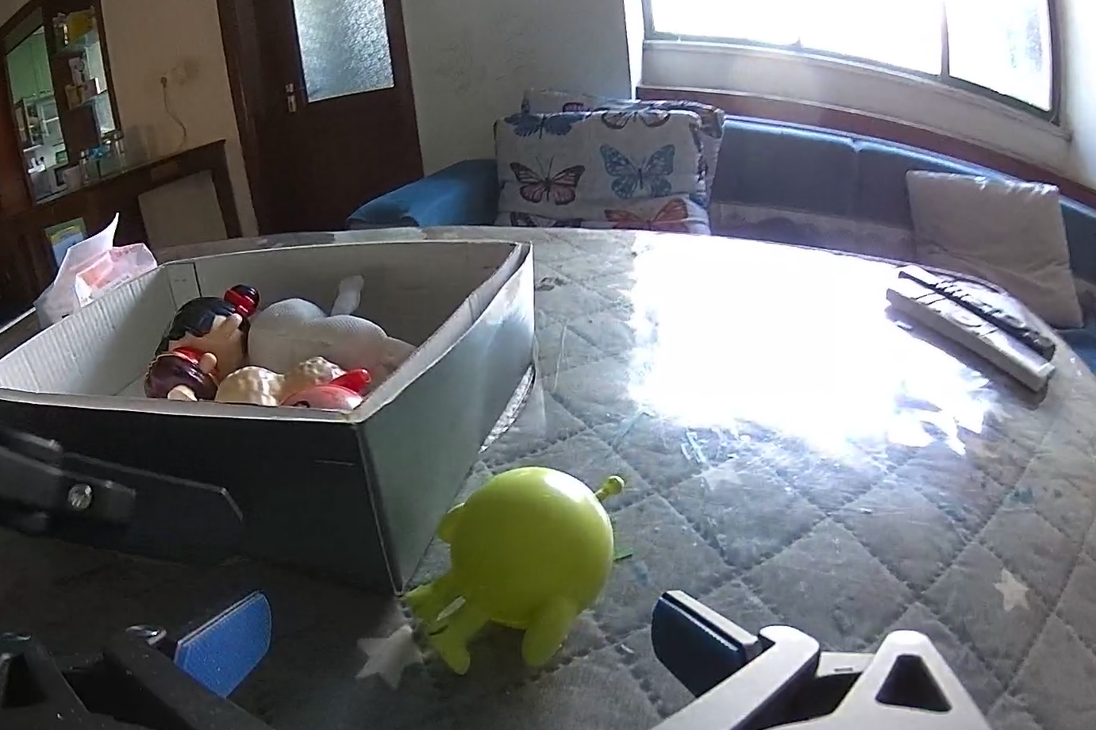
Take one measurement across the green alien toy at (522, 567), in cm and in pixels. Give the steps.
Real size ≈ 5.1 cm
Endpoints: (438, 527), (593, 601)
Size in pixels = √((593 - 438)² + (601 - 527)²) = 172 px
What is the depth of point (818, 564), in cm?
18.7
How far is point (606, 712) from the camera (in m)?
0.157
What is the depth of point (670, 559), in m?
0.202
